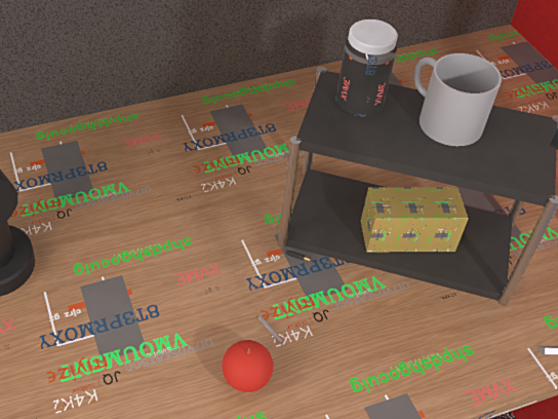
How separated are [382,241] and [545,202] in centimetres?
26.0

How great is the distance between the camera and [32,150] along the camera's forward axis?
1349mm

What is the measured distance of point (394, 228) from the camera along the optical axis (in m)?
1.192

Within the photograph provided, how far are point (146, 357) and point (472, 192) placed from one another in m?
0.637

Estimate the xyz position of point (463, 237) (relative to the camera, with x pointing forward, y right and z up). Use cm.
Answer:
(126.8, 29.5, -4.5)

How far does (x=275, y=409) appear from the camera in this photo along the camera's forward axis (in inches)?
41.59

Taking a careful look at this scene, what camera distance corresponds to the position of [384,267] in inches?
48.20

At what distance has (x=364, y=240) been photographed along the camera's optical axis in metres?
1.246

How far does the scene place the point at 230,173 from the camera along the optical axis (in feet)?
4.425

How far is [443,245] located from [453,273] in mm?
47

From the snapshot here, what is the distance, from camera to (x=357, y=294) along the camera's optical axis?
47.12 inches

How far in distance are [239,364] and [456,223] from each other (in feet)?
1.335

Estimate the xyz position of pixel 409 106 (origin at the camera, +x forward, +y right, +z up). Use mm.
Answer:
(1143, 191, 151)

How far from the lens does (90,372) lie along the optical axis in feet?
3.501

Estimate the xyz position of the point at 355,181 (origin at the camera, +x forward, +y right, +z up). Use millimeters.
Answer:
(1335, 131, 49)

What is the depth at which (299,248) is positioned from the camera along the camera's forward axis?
1244 millimetres
